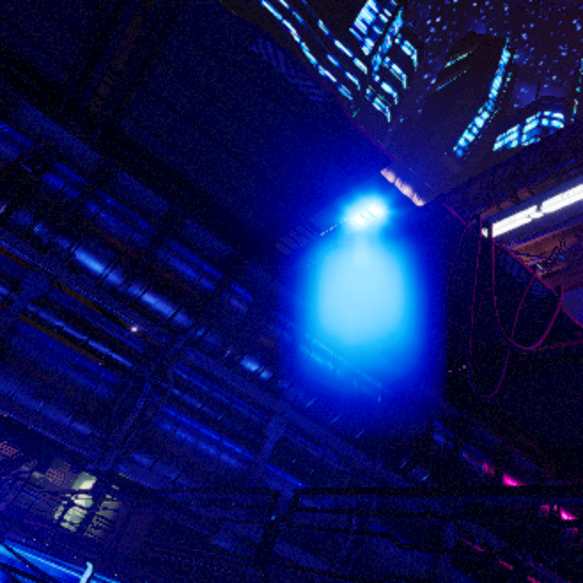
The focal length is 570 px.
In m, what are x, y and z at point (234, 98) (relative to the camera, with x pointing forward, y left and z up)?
(9.05, 0.88, 3.12)

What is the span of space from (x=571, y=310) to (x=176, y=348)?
29.5m

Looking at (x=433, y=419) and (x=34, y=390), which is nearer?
(x=34, y=390)

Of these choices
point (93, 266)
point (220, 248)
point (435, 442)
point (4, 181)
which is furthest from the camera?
point (435, 442)

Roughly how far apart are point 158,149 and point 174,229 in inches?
75.2

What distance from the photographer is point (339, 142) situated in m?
8.84

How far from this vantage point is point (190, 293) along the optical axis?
1147cm

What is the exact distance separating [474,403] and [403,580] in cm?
1006

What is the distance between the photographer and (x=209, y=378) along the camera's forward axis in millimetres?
12302

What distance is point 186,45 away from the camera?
856 cm

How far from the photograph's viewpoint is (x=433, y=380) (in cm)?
1313

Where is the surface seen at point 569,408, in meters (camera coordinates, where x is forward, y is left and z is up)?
(12.71, -6.49, -2.70)

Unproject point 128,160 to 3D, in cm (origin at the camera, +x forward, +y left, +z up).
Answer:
(1108, 304, 253)

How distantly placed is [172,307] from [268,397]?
257cm

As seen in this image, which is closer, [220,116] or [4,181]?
[220,116]

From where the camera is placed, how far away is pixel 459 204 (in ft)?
143

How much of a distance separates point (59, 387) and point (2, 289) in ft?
7.11

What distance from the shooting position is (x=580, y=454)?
14.4 metres

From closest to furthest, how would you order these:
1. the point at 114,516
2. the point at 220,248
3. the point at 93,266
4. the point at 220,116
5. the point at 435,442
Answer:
the point at 220,116
the point at 93,266
the point at 220,248
the point at 435,442
the point at 114,516

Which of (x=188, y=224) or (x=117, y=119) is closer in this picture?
(x=117, y=119)

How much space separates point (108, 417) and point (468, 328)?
20.2 ft

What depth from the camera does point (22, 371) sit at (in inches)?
385

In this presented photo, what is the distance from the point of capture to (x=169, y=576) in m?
20.7
